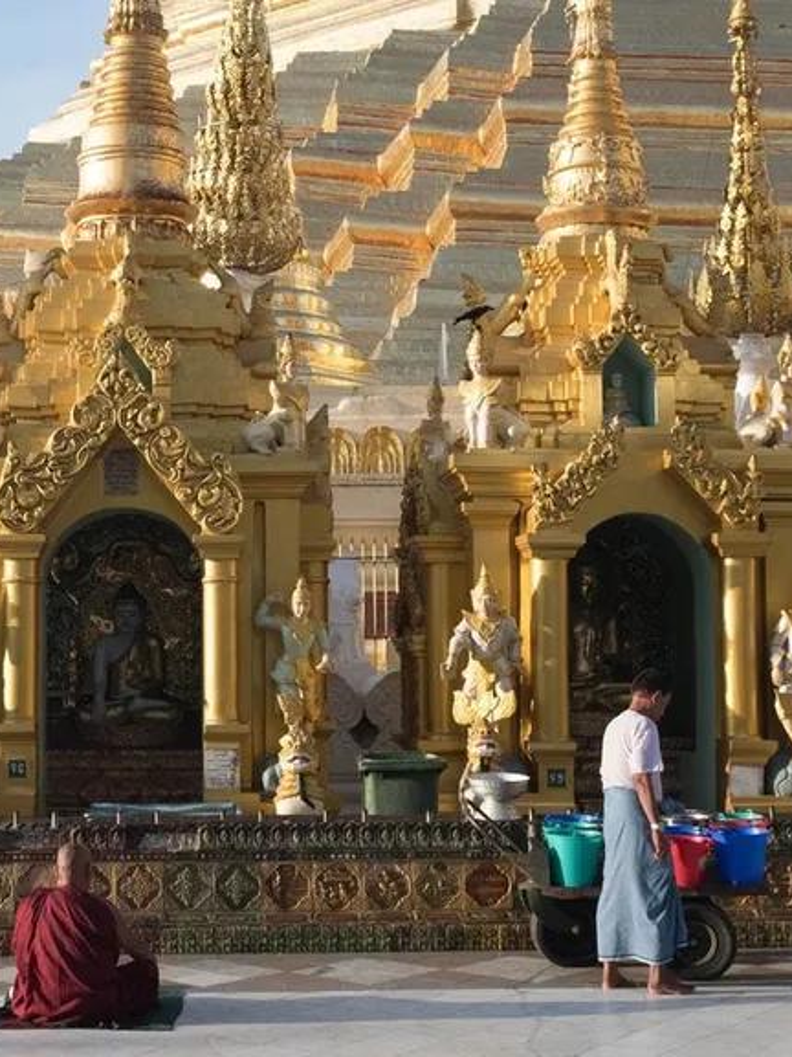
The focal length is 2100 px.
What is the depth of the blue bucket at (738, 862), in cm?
1014.1
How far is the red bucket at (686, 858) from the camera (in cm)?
992.2
